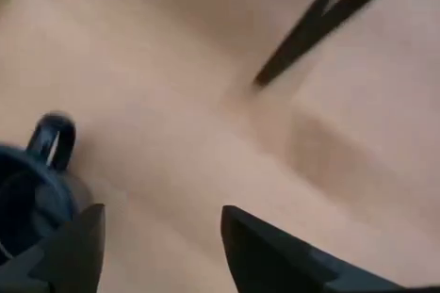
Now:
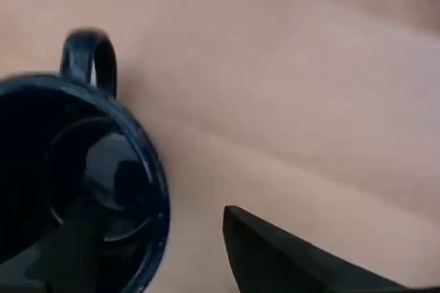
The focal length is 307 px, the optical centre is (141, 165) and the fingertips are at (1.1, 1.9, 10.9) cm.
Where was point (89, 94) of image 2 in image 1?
[43, 168]
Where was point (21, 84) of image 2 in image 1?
out of view
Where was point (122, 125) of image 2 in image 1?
[55, 192]
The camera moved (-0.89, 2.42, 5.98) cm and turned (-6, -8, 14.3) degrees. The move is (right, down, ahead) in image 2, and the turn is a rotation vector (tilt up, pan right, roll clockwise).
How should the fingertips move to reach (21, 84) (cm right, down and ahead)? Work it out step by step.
Same point in image 1: out of view, so can't triangulate
Depth by eye: about 12.3 cm
Right of the camera = (x - centre x) * depth / focal length = (21 - 141) * 12.3 / 307 = -4.8 cm
Down from the camera = (y - centre y) * depth / focal length = (84 - 165) * 12.3 / 307 = -3.2 cm
From the fingertips = (right, down, depth) - fingertips = (-4.8, -3.2, 12.3) - (1.1, 1.9, 10.9) = (-5.9, -5.1, 1.4) cm
Would the fingertips close on that exact spot? no
